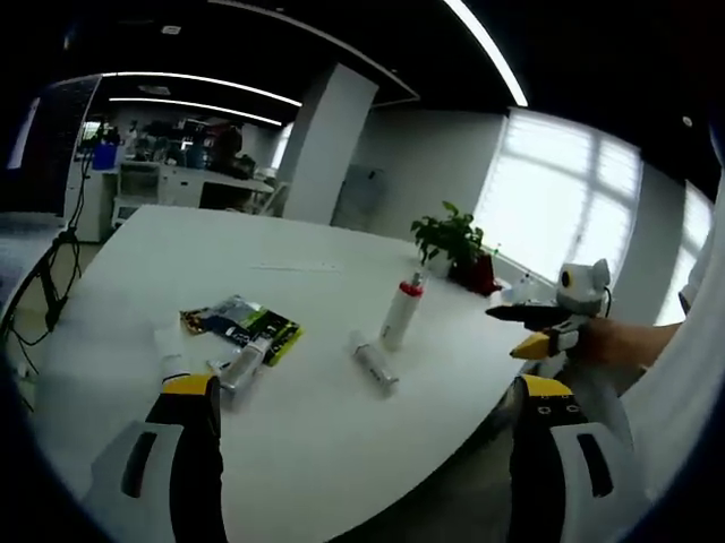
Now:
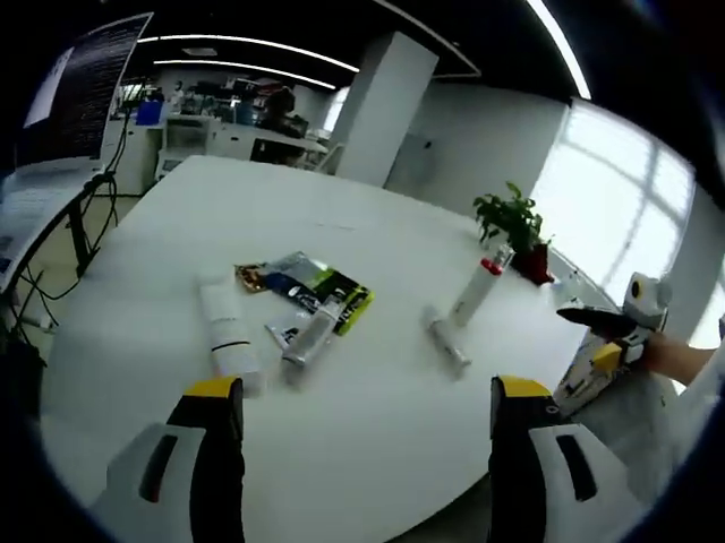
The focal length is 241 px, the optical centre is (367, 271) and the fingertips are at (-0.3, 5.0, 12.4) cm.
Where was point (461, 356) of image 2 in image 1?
[387, 376]
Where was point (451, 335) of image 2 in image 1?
[379, 357]
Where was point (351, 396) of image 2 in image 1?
[280, 417]
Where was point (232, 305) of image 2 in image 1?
[178, 345]
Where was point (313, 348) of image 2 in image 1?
[241, 377]
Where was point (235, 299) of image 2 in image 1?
[180, 340]
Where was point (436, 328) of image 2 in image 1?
[364, 353]
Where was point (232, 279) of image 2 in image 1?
[178, 324]
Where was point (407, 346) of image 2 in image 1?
[335, 372]
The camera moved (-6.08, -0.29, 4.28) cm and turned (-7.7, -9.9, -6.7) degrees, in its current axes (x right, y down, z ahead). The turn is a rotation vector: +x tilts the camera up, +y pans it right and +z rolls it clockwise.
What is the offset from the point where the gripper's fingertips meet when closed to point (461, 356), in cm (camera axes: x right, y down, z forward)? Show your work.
Same point in image 1: (387, 376)
Lens distortion: too large to triangulate
Depth by eye ≈ 30.2 cm
Right of the camera ≈ 13.2 cm
Down from the camera ≈ 12.0 cm
From the fingertips = (right, down, depth) - fingertips = (13.2, 12.0, 30.2) - (-0.3, 5.0, 12.4) = (13.5, 7.0, 17.8) cm
Would closing now pinch that exact spot? no
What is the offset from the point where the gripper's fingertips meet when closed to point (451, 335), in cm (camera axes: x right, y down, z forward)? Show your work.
Same point in image 1: (379, 357)
Lens distortion: too large to triangulate
Depth by eye ≈ 33.8 cm
Right of the camera ≈ 12.7 cm
Down from the camera ≈ 9.7 cm
From the fingertips = (right, down, depth) - fingertips = (12.7, 9.7, 33.8) - (-0.3, 5.0, 12.4) = (13.0, 4.7, 21.4) cm
Would closing now pinch that exact spot? no
